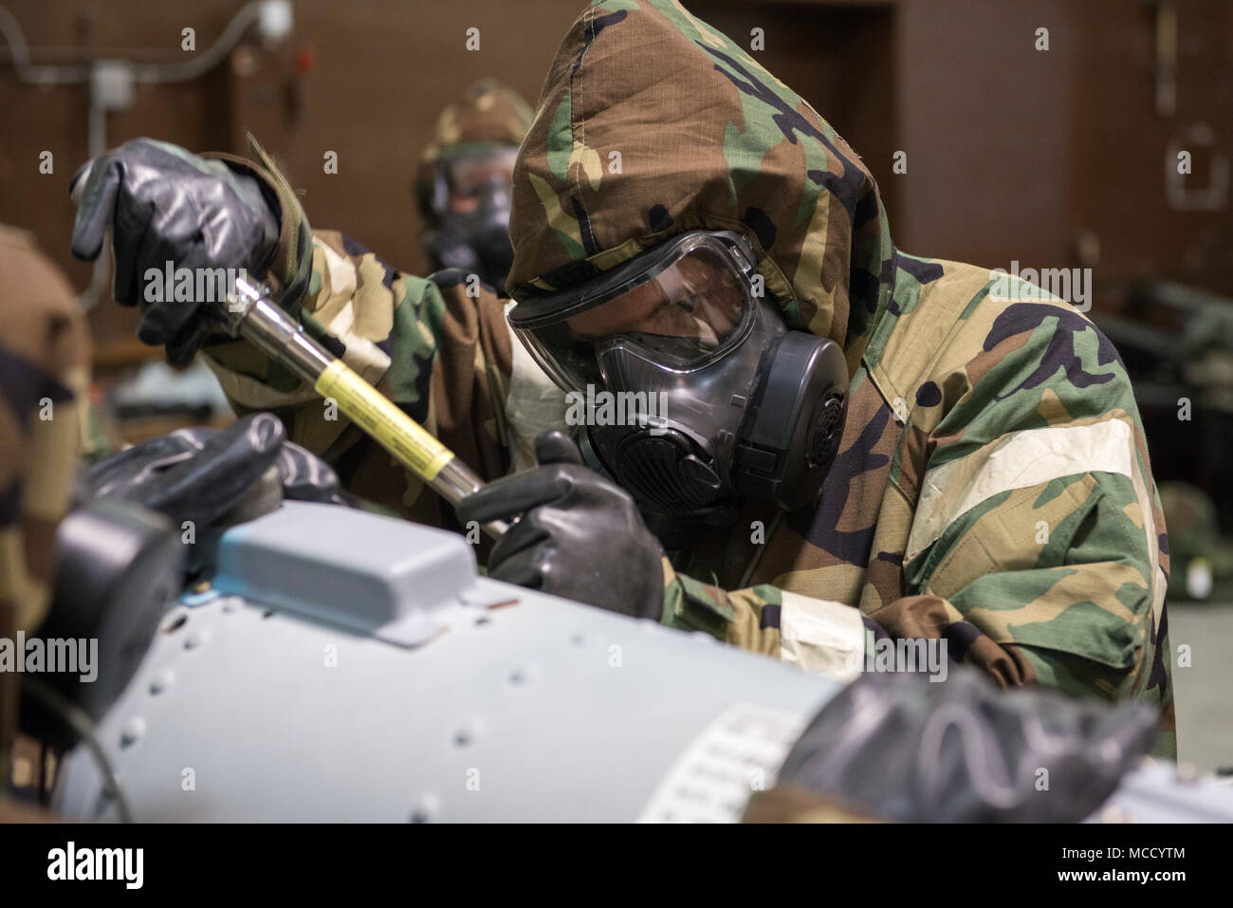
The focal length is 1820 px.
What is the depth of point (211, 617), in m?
1.003
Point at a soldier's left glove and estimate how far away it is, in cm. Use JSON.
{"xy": [216, 472], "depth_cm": 100.4}
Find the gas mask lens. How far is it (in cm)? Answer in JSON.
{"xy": [653, 315], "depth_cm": 136.3}
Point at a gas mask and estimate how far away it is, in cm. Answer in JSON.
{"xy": [691, 381], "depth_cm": 134.5}
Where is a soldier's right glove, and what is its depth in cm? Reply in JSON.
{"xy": [957, 751], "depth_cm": 84.0}
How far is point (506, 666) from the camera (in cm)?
94.4
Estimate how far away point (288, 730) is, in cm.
93.6
